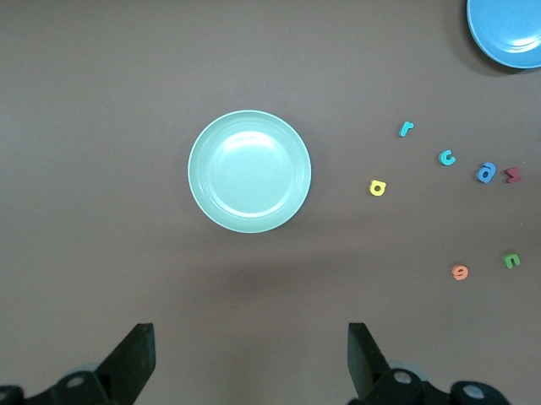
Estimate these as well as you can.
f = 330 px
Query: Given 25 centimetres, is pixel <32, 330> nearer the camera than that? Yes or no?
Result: No.
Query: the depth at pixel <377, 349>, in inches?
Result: 4.9
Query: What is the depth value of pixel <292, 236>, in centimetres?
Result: 57.0
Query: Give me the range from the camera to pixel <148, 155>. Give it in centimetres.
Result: 54.3
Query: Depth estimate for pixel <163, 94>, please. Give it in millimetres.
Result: 529
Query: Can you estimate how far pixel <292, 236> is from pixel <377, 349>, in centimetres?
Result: 44.6
